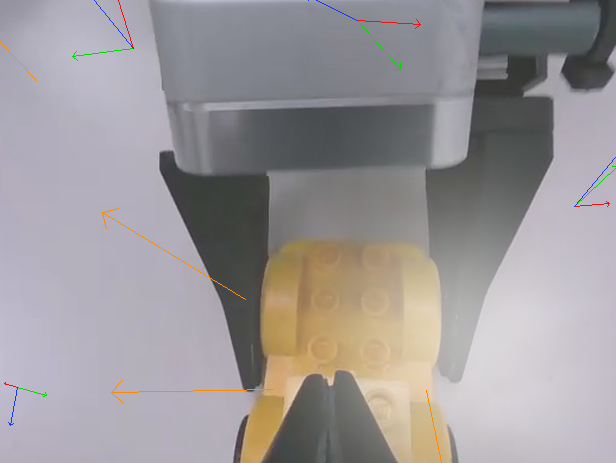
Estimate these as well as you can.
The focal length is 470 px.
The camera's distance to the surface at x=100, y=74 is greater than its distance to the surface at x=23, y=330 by three inches.
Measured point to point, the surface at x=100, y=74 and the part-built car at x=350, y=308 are seven inches apart.
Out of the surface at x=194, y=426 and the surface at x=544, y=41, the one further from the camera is the surface at x=194, y=426.
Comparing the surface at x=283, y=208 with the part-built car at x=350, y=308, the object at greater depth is the surface at x=283, y=208.
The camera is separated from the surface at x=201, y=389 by six inches.
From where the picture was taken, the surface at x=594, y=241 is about seven inches away.
